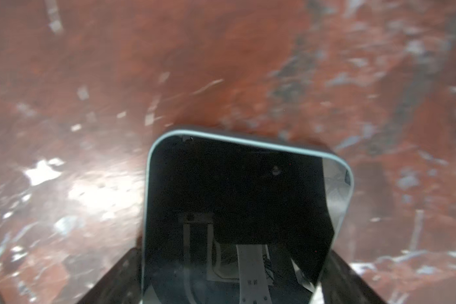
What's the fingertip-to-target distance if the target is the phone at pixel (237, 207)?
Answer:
26 millimetres
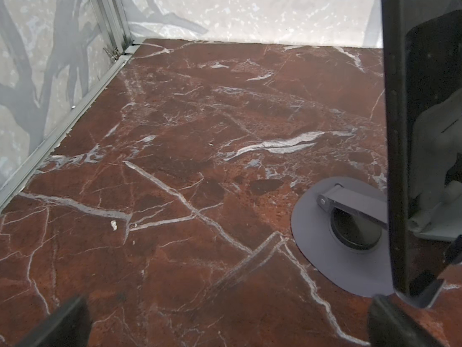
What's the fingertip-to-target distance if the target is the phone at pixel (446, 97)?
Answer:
114 millimetres
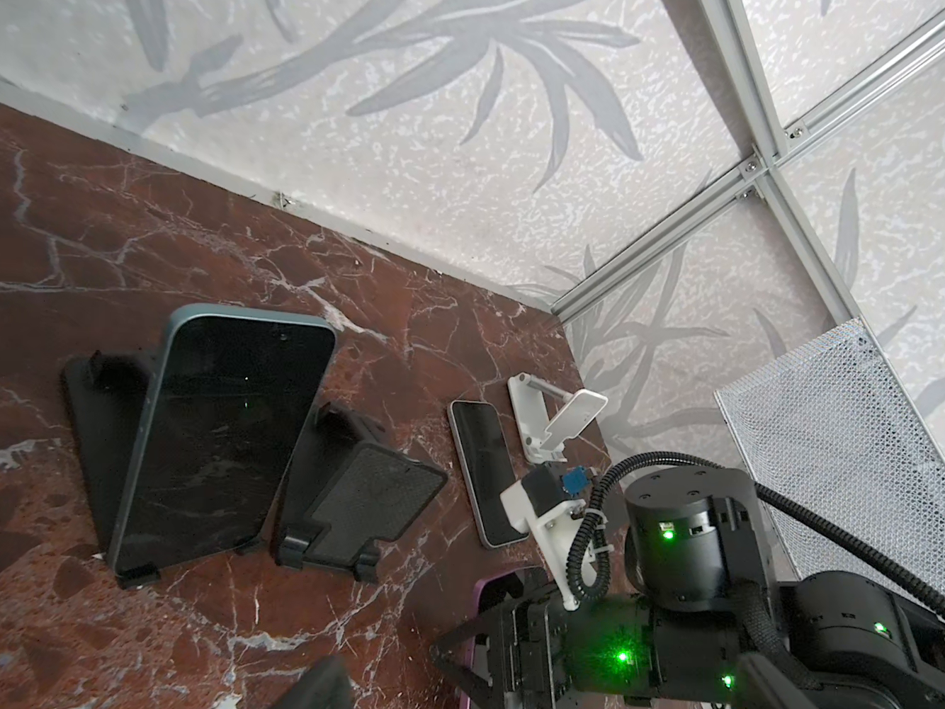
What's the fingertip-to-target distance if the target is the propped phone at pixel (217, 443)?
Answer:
206 millimetres
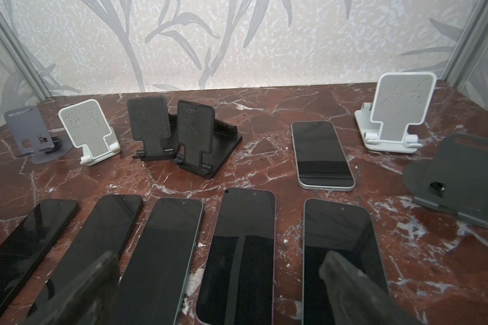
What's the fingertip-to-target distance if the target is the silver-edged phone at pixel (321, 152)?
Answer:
286 millimetres
